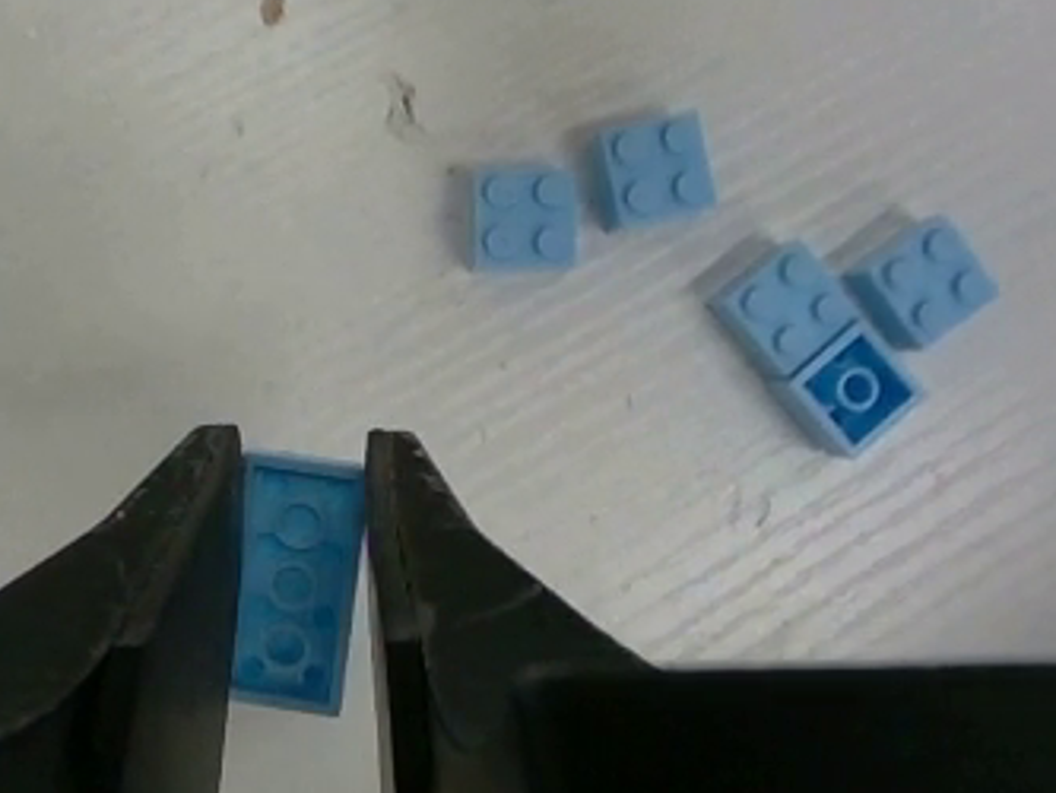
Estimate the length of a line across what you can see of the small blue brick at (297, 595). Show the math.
True size ≈ 2.9 cm
Opposite edges: (291, 706), (306, 462)
Apparent size = √((306 - 291)² + (706 - 462)²) = 244 px
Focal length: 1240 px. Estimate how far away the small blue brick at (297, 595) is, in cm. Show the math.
Distance = focal length · true size / apparent size = 1240 · 2.9 / 244 = 14.7 cm
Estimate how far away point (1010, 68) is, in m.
0.207
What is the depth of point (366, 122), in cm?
20.3
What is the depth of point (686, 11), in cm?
20.5
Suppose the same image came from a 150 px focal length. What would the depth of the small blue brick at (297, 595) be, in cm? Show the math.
Distance = focal length · true size / apparent size = 150 · 2.9 / 244 = 1.8 cm
